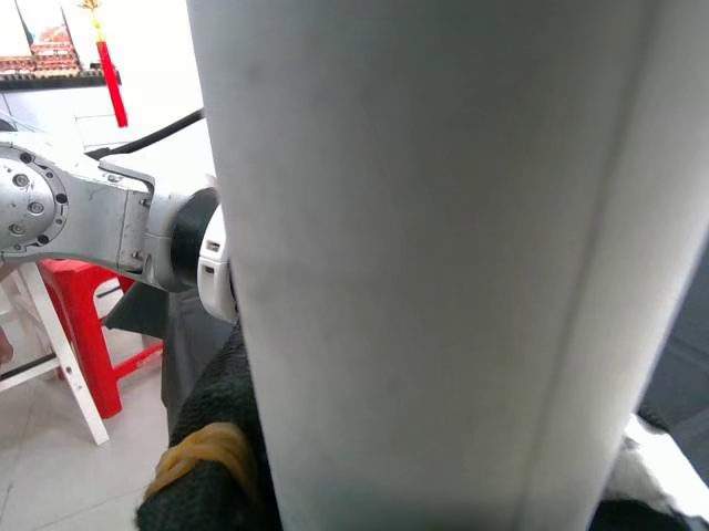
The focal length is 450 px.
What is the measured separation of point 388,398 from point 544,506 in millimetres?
31

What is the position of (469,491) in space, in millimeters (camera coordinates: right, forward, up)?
(16, 62, -33)

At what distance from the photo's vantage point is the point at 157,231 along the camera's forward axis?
211 millimetres

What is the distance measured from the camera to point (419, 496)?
63 mm

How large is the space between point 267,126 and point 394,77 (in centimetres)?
1.5

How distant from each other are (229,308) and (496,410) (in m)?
0.16

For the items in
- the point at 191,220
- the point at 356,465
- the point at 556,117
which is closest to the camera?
the point at 556,117

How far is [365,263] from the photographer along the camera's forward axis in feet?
0.16

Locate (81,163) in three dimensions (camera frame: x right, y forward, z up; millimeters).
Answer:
(-130, 212, 45)

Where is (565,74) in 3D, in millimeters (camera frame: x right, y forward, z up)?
(19, 40, 17)

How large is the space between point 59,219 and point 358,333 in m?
0.21

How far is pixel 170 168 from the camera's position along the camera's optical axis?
22.3cm

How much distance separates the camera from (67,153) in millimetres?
213

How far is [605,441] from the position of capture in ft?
0.20

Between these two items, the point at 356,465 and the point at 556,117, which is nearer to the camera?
the point at 556,117

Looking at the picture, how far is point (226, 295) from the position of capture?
0.20 m

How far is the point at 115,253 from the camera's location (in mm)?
214

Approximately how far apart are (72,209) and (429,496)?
0.691 ft

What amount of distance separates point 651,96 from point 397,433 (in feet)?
0.15

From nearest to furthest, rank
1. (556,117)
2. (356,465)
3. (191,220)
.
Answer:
(556,117) → (356,465) → (191,220)

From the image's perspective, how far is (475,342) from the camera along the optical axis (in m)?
0.05

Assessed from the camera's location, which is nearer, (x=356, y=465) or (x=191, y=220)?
(x=356, y=465)

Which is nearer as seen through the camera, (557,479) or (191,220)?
(557,479)
